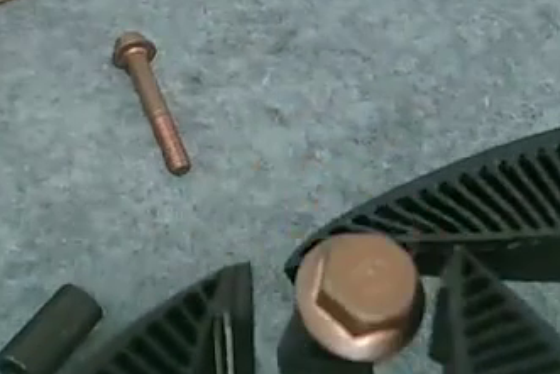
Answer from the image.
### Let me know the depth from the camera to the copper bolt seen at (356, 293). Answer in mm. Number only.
124

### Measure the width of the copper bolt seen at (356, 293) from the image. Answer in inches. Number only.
0.8

